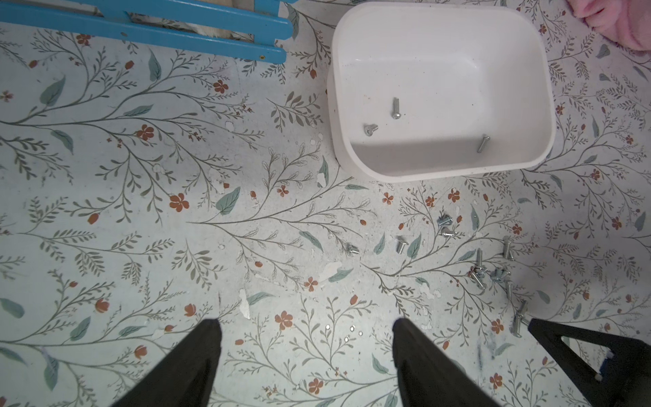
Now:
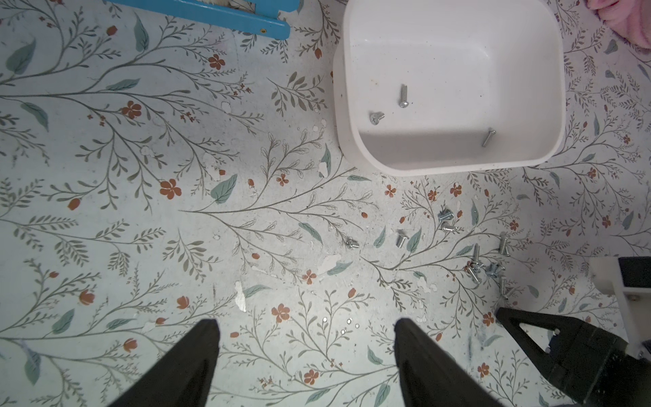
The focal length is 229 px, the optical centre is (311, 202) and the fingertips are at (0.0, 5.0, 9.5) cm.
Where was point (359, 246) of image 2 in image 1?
[359, 253]
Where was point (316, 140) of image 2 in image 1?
[314, 153]
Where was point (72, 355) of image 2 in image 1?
[87, 361]
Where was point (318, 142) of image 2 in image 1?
[316, 154]
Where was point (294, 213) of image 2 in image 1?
[294, 222]
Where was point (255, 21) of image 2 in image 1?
[254, 49]
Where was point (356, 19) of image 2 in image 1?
[345, 41]
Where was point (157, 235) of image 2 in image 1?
[166, 246]
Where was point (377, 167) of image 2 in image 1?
[370, 175]
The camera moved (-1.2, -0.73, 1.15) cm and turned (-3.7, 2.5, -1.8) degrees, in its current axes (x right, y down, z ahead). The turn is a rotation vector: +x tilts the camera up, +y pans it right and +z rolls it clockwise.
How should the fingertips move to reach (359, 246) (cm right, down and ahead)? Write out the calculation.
Same point in image 1: (359, 253)
Lens distortion: small
Without the rotation = (359, 253) rotated by (3.7, -2.5, 1.8) degrees = (347, 239)
Disparity in x = 347 − 359 = -12 px
Pixels from centre = 347 − 311 = 36 px
Depth = (focal length × move right − pixels from centre × move ahead) ÷ disparity = (229 × (-1.2) − 36 × 1.15) ÷ (-12) = (-274.8 − 41.4) ÷ (-12) = -316.2 ÷ (-12) = 26.3 cm
Right of the camera ≈ 5.5 cm
Down from the camera ≈ 4.8 cm
From the fingertips = (right, down, depth) − fingertips = (5.5, 4.8, 26.3) − (0.0, 5.0, 9.5) = (5.5, -0.2, 16.8) cm
If I closed now, would that point be between the fingertips? no
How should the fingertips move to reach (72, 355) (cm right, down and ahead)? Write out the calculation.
Same point in image 1: (87, 361)
Lens distortion: small
Without the rotation = (87, 361) rotated by (3.7, -2.5, 1.8) degrees = (72, 339)
Disparity in y = 339 − 355 = -16 px
Pixels from centre = 339 − 202 = 137 px
Depth = (focal length × move down − pixels from centre × move ahead) ÷ disparity = (229 × (-0.73) − 137 × 1.15) ÷ (-16) = (-167.17 − 157.55) ÷ (-16) = -324.72 ÷ (-16) = 20.3 cm
Right of the camera ≈ -21.3 cm
Down from the camera ≈ 12.9 cm
From the fingertips = (right, down, depth) − fingertips = (-21.3, 12.9, 20.3) − (0.0, 5.0, 9.5) = (-21.3, 7.9, 10.8) cm
If I closed now, would that point be between the fingertips? no
